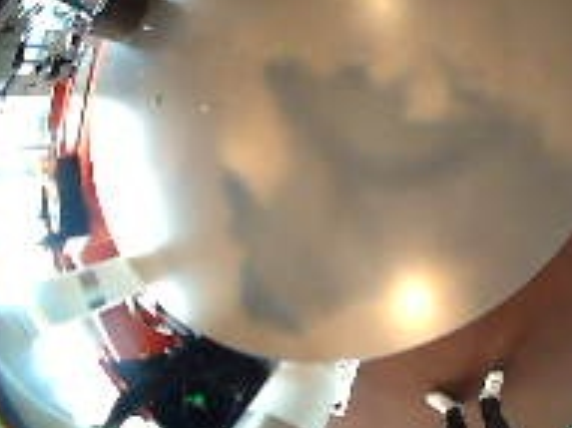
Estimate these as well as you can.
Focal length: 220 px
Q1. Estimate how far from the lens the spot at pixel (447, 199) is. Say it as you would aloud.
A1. One hundred twenty-five millimetres

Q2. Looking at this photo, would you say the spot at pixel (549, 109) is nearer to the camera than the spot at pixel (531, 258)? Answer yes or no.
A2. Yes

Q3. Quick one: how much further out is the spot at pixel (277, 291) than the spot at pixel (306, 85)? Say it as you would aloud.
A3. Fifty-five millimetres

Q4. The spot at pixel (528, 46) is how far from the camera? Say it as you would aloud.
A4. Sixty-seven millimetres

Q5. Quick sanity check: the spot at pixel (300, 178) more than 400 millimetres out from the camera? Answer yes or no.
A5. No

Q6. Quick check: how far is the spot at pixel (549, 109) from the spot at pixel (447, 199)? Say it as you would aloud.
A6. One hundred six millimetres

